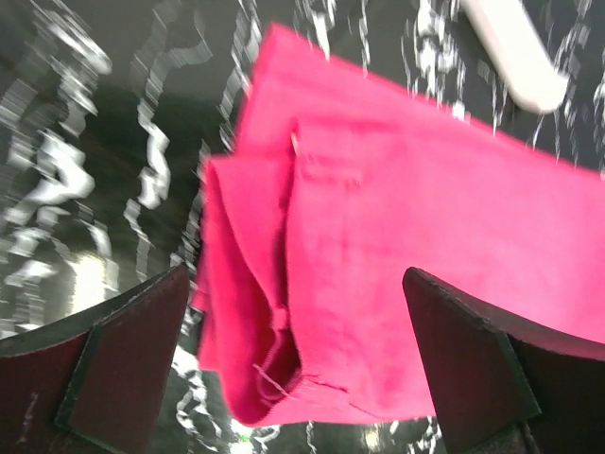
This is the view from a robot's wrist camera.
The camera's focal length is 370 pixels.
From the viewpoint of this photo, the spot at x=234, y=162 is 23.4 cm away.
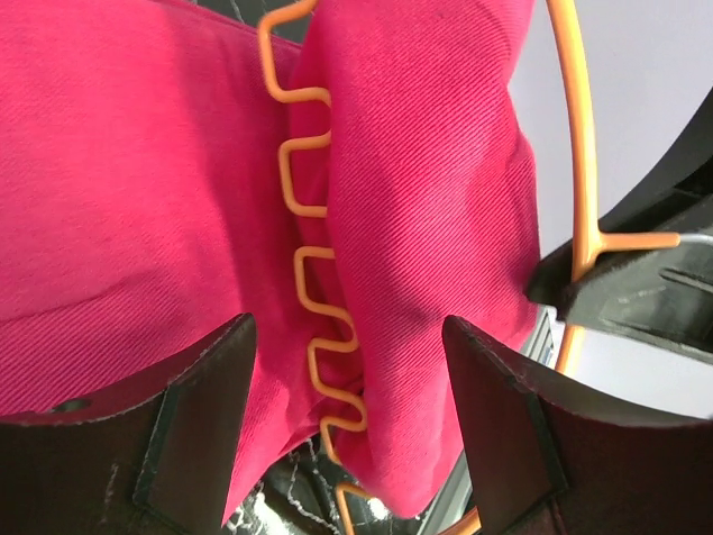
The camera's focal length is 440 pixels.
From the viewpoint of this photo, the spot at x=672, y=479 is 4.8 cm away.
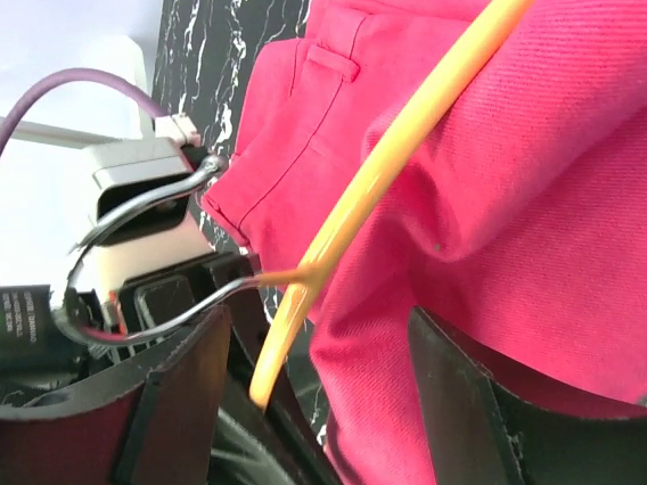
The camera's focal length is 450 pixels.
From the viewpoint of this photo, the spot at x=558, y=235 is 18.3 cm away.
